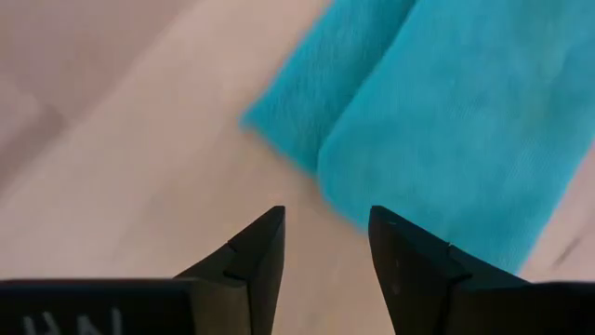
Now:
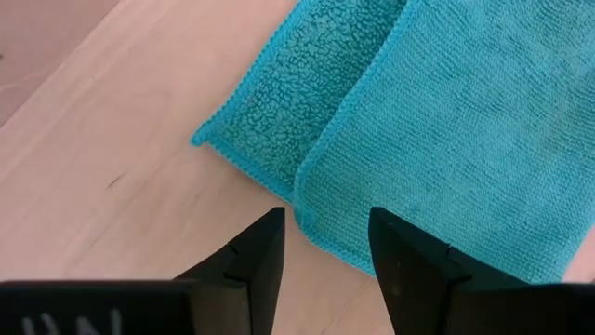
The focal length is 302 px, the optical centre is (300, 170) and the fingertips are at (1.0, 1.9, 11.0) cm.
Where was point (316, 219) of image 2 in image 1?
[335, 190]
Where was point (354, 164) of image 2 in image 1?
[365, 146]
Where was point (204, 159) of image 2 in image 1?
[247, 137]
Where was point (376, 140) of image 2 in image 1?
[383, 126]
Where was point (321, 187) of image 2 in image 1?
[339, 164]
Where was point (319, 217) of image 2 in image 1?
[338, 188]
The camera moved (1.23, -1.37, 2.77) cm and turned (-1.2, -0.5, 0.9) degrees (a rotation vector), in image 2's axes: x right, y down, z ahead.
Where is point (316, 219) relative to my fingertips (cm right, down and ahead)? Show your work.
Same point in image 1: (335, 190)
Lens distortion: small
Corrected for the turn = (335, 190) rotated by (1.2, 0.5, -0.9) degrees = (338, 183)
Disparity in y = 183 - 219 = -36 px
Pixels from centre = 183 - 170 = 13 px
Depth = (focal length · move down - pixels from centre · move ahead) / disparity = (302 · (-1.37) - 13 · 2.77) / (-36) = (-413.74 - 36.01) / (-36) = -449.75 / (-36) = 12.5 cm
Right of the camera = (x - centre x) · depth / focal length = (316 - 300) · 12.5 / 302 = 0.7 cm
Down from the camera = (y - centre y) · depth / focal length = (219 - 170) · 12.5 / 302 = 2.0 cm
From the fingertips = (right, down, depth) - fingertips = (0.7, 2.0, 12.5) - (1.0, 1.9, 11.0) = (-0.3, 0.1, 1.5) cm
Between the fingers? maybe
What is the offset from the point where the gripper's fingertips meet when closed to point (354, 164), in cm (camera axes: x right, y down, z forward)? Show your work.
Same point in image 1: (365, 146)
Lens distortion: small
Corrected for the turn = (365, 146) rotated by (1.2, 0.5, -0.9) degrees = (367, 139)
Disparity in y = 139 - 164 = -25 px
Pixels from centre = 139 - 170 = -31 px
Depth = (focal length · move down - pixels from centre · move ahead) / disparity = (302 · (-1.37) - (-31) · 2.77) / (-25) = (-413.74 - (-85.87)) / (-25) = -327.87 / (-25) = 13.1 cm
Right of the camera = (x - centre x) · depth / focal length = (354 - 300) · 13.1 / 302 = 2.3 cm
Down from the camera = (y - centre y) · depth / focal length = (164 - 170) · 13.1 / 302 = -0.3 cm
From the fingertips = (right, down, depth) - fingertips = (2.3, -0.3, 13.1) - (1.0, 1.9, 11.0) = (1.3, -2.2, 2.1) cm
Between the fingers? no
